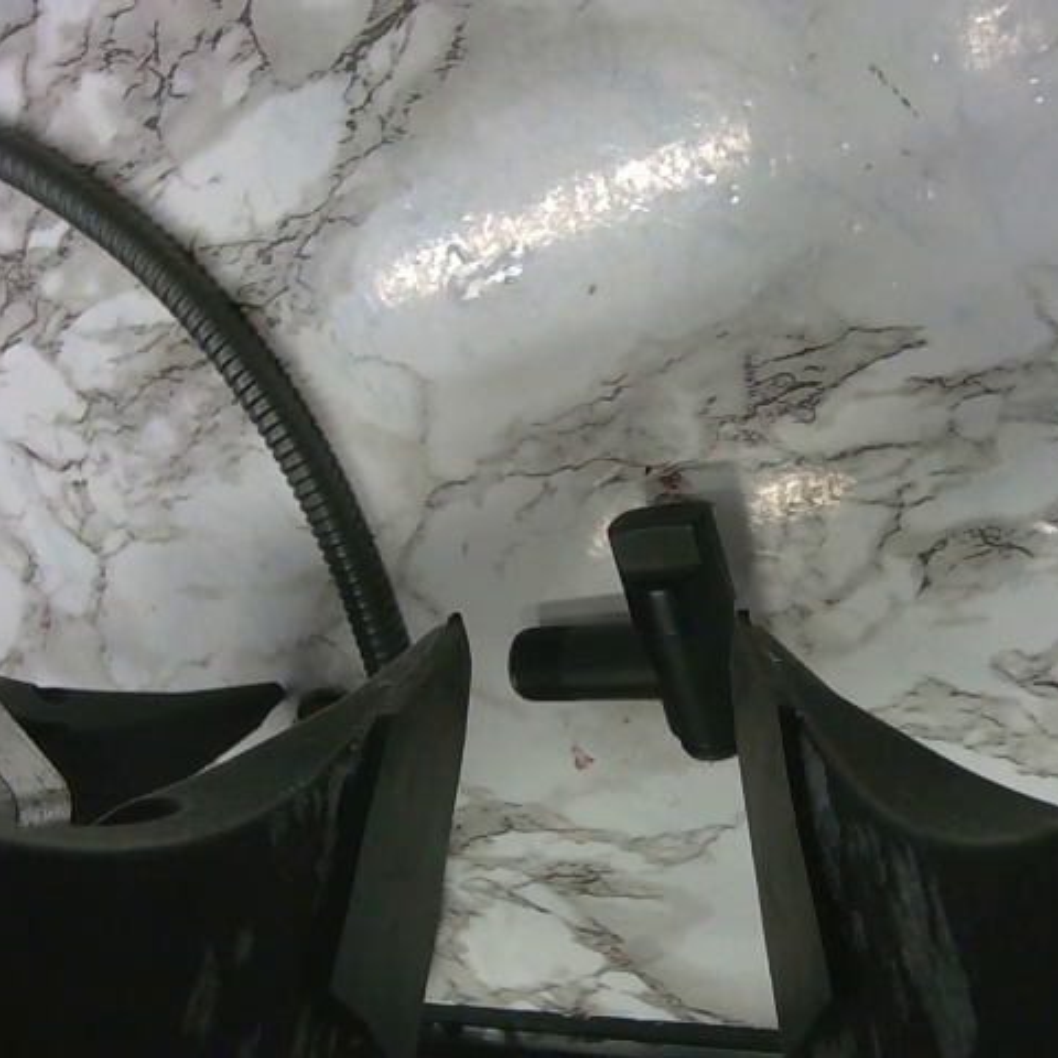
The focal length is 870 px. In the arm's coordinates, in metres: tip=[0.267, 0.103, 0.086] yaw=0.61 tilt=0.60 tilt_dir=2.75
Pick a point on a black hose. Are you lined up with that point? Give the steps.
Black hose: pixel (7, 155)
Spot straight below the gripper: (688, 539)
Gap right in the image: about -0.193 m
Gap up in the image: about 0.086 m
Image right, in the arm's axes = (cos(yaw), sin(yaw)) = (cos(0.61), sin(0.61)) = (0.820, 0.573)
Image up, in the arm's axes = (-sin(yaw), cos(yaw)) = (-0.573, 0.820)
Move = gap right * image right + gap up * image up = -0.193 * (0.820, 0.573) + 0.086 * (-0.573, 0.820) = (-0.208, -0.040) m
Target = tip + move = (0.267, 0.103) + (-0.208, -0.040) = (0.059, 0.063) m
Length of the move = sqrt((-0.208)^2 + (-0.040)^2) = 0.212 m
Lined up (within 0.02 m)? 0.212 >= 0.02, so no
